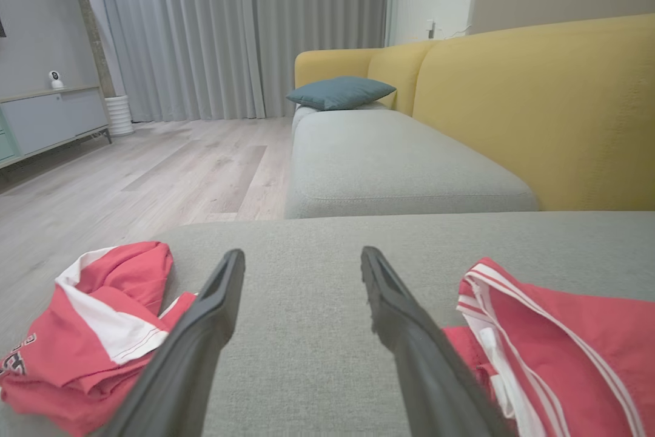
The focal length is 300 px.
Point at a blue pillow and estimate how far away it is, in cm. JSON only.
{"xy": [345, 91], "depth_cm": 162.6}
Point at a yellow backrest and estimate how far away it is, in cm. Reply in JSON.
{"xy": [558, 96], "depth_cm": 62.8}
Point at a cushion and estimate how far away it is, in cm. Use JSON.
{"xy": [378, 165], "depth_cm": 72.3}
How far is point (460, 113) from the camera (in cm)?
105.4
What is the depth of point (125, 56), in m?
3.346
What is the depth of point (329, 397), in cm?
21.8
